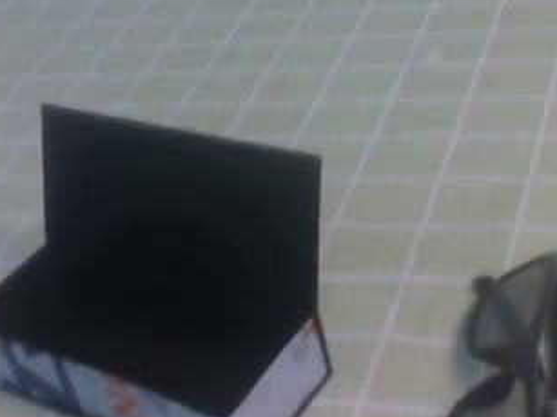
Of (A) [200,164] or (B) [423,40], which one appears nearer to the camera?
(A) [200,164]

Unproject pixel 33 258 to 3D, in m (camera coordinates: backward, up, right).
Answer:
(-0.554, -0.024, -0.121)

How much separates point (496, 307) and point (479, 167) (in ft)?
0.439

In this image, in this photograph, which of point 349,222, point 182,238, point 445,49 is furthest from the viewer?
point 445,49

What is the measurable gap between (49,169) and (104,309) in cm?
7.4

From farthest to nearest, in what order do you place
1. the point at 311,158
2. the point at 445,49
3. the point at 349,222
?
the point at 445,49, the point at 349,222, the point at 311,158

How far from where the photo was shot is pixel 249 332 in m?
0.475

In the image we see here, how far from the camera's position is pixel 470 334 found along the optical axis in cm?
48.7

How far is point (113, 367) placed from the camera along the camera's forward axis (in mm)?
476

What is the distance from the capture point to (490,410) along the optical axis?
44.4 cm

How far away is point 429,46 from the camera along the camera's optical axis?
2.353 feet

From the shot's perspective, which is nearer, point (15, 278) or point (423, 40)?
point (15, 278)

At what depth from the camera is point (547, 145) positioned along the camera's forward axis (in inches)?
23.61

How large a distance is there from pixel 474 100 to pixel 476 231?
4.86 inches

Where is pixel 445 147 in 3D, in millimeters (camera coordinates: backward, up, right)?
(-621, 35, 95)

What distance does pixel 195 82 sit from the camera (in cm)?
75.1

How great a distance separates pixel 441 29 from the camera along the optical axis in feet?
2.397

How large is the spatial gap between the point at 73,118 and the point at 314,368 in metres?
0.158

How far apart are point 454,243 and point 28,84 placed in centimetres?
38.8

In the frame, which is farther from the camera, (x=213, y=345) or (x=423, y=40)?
(x=423, y=40)

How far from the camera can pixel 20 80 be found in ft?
2.683

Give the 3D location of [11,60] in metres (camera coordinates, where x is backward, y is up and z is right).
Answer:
(-0.851, 0.114, -0.204)

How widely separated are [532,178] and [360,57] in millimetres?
189
